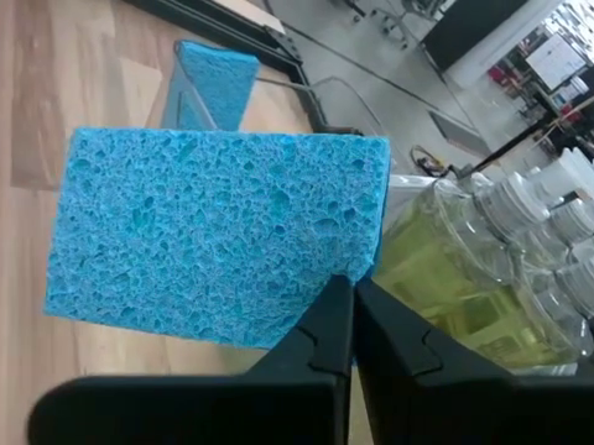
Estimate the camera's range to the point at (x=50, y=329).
Approximately 0.237 m.
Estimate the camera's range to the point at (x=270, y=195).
Approximately 0.120 m.
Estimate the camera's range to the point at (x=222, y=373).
Approximately 0.285 m.
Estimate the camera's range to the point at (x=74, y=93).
Approximately 0.349 m.
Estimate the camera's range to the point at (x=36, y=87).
Approximately 0.328 m.
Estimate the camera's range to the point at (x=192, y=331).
Approximately 0.121 m.
